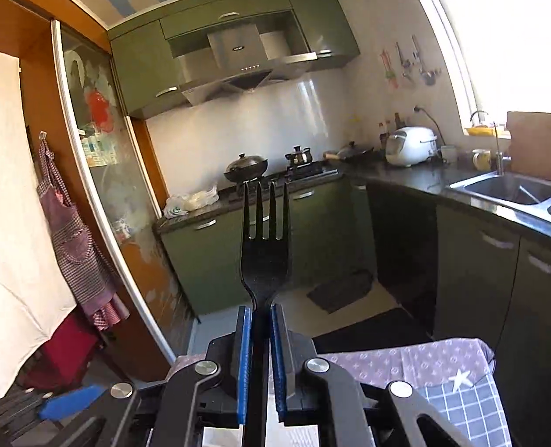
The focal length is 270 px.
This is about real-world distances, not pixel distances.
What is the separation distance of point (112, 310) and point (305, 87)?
2122 millimetres

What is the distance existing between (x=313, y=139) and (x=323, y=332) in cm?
149.5

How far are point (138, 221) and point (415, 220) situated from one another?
4.786 ft

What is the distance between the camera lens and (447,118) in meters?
1.240

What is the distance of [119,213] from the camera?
4.097 ft

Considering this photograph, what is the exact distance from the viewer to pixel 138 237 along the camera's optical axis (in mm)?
1399

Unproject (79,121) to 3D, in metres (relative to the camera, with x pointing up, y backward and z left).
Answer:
(0.540, -1.010, 0.947)

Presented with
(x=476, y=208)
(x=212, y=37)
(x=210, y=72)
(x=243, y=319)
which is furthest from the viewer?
(x=210, y=72)

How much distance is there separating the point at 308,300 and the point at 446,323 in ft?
3.413

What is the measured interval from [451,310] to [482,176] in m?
0.579

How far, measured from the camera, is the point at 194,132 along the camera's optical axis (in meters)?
2.019

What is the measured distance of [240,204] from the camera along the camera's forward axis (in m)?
1.666

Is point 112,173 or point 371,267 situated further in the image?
point 371,267

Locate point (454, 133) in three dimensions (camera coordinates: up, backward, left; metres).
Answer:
(0.534, -1.228, -1.019)

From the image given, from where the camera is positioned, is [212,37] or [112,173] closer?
[112,173]

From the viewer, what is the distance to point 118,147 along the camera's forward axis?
1.419m

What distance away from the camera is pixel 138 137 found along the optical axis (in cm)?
175.5

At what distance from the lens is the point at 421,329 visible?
121.7cm

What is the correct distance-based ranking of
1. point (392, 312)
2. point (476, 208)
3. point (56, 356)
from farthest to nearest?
1. point (392, 312)
2. point (56, 356)
3. point (476, 208)

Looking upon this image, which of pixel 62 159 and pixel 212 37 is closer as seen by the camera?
pixel 62 159

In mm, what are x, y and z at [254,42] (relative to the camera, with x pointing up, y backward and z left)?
(1327, -1647, 123)

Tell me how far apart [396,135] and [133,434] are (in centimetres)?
163.4

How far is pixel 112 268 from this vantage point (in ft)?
3.603
